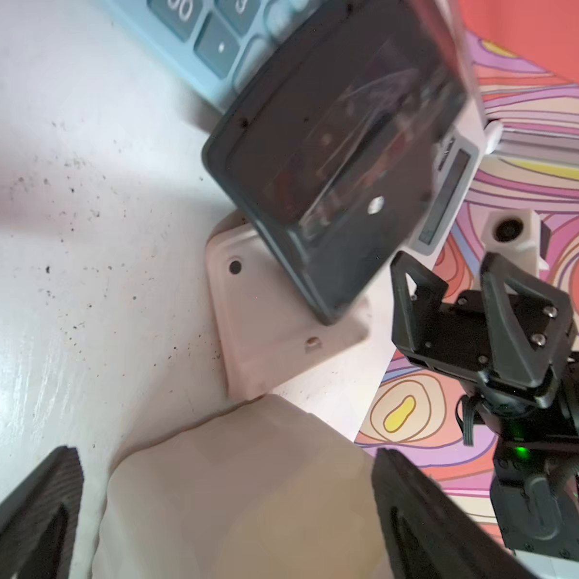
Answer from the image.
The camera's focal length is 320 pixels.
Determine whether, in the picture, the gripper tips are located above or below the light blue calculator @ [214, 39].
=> The gripper tips appear below the light blue calculator @ [214, 39] in the picture.
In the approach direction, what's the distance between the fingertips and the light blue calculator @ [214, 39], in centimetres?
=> Still 9.2 centimetres.
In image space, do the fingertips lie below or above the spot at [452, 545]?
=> The fingertips appear above the spot at [452, 545] in the image.
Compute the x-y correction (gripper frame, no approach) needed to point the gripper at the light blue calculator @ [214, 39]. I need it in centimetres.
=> It's 1.2 centimetres left and 11.1 centimetres up.
